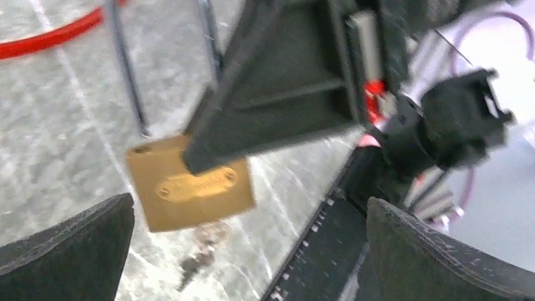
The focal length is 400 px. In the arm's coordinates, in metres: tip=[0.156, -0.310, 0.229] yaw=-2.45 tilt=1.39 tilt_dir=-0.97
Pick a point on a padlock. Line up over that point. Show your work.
Padlock: pixel (186, 199)
Where the gripper would land: (139, 289)
Error right in the picture: about -0.011 m, ignoring height (the point only appears right of the landing spot because of the viewpoint)
Error up in the picture: about 0.017 m
Picture right, in the arm's axes = (cos(yaw), sin(yaw)) = (cos(-2.45), sin(-2.45)) = (-0.770, -0.638)
Picture up, in the arm's axes = (-sin(yaw), cos(yaw)) = (0.638, -0.770)
Move = error right * picture right + error up * picture up = -0.011 * (-0.770, -0.638) + 0.017 * (0.638, -0.770) = (0.019, -0.006) m
New position = tip + move = (0.156, -0.310) + (0.019, -0.006) = (0.175, -0.316) m
Distance to move = sqrt(0.019^2 + (-0.006)^2) = 0.01992 m
Lined up before the move (within 0.02 m)? 0.01992 < 0.02, so yes
